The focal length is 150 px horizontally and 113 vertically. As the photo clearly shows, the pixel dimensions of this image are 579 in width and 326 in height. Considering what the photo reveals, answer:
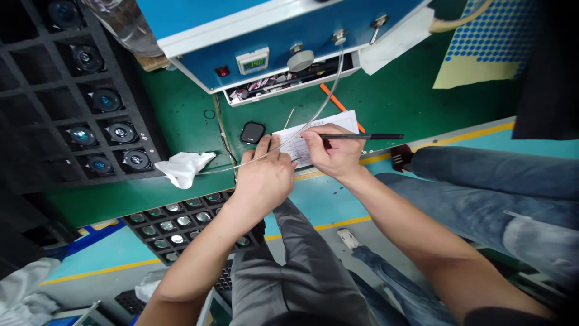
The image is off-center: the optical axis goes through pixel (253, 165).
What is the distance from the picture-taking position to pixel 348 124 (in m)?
0.250

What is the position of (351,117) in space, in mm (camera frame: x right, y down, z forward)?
(164, -106, 245)

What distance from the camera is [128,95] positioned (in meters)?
0.221

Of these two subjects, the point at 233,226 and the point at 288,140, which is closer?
the point at 233,226

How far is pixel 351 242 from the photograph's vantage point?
1176 millimetres

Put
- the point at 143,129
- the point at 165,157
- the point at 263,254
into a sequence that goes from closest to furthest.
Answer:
the point at 143,129 < the point at 165,157 < the point at 263,254

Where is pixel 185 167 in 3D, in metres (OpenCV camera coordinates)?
(-0.124, 0.005, 0.262)

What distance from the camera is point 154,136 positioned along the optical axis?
0.252 m

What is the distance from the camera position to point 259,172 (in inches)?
7.90

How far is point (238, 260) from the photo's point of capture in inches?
22.16

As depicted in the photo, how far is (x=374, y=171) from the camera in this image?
1.002 m

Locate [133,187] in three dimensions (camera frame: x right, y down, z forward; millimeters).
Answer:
(-272, 65, 329)

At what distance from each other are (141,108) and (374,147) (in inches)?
16.23

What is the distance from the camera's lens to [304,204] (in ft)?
3.760

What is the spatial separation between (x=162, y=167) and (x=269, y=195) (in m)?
0.189

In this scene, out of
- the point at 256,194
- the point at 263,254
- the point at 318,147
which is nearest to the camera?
the point at 256,194

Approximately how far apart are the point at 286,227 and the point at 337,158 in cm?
63.6

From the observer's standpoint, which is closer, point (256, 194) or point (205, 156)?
point (256, 194)

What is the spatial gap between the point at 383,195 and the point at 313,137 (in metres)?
0.165

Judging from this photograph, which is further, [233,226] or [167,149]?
[167,149]

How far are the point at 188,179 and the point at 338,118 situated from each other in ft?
0.963

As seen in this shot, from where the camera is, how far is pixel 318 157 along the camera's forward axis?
218 millimetres

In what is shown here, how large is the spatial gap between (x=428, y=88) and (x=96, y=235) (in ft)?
5.783
